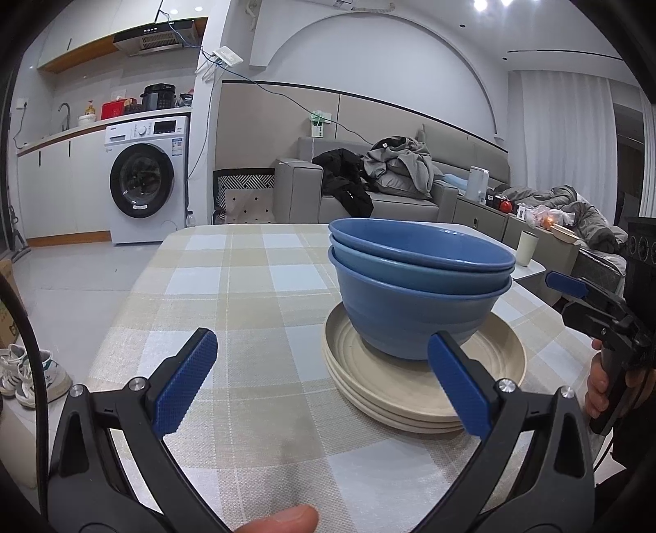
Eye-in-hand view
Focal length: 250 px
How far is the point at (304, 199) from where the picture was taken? 6.7 feet or so.
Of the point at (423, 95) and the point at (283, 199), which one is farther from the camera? The point at (423, 95) is further away.
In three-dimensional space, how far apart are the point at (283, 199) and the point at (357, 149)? approx 3.4 feet
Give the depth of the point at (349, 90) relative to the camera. Its depth is about 7.7 feet.
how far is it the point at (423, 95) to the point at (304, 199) The distance is about 7.6 feet.
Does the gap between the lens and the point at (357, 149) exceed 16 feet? No.
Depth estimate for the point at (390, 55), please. It's about 7.4 feet away.
